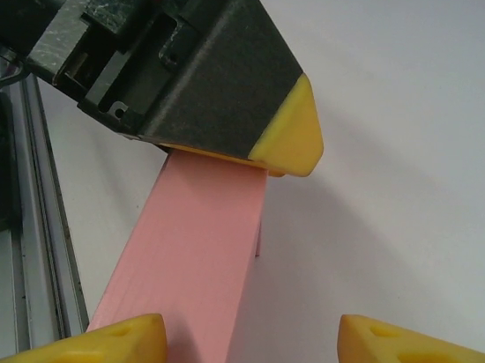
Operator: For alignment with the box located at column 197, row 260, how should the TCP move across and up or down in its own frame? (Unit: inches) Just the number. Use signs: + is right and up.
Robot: (-0.7, 0.2)
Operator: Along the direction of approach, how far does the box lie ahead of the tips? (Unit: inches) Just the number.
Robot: 0.9
